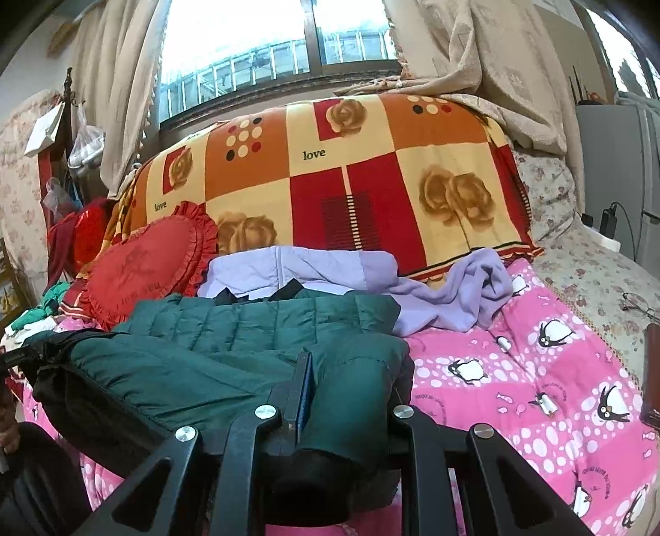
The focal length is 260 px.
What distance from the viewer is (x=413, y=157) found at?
0.562 metres

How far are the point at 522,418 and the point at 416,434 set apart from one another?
0.252 meters

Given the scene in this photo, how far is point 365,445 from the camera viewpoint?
0.216 ft

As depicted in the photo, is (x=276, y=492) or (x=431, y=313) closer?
(x=276, y=492)

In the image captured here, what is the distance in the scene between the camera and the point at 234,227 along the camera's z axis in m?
0.636

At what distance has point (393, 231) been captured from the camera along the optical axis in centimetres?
54.9

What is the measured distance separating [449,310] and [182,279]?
591 millimetres

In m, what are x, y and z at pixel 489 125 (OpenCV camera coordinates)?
(0.405, -0.377, 0.515)

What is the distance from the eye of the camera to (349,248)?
0.565 m

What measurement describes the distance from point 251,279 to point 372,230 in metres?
0.276

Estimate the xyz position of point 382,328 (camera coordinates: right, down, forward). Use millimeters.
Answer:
(67, 75, 323)

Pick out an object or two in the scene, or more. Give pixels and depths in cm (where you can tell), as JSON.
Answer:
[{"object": "checked rose blanket", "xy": [369, 162], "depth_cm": 58.4}, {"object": "red heart-shaped cushion", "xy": [142, 264], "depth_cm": 54.3}, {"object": "pink penguin blanket", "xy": [519, 376], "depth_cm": 26.1}, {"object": "lilac garment", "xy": [434, 299], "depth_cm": 48.7}, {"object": "green quilted jacket", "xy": [224, 333]}]

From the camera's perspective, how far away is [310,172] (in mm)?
614

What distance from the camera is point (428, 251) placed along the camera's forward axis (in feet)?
1.721

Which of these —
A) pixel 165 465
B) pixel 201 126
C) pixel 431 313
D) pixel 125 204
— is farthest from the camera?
pixel 201 126

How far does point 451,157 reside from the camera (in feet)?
1.789

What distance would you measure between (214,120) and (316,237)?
0.788 m

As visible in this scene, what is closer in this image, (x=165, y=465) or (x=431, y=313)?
(x=165, y=465)
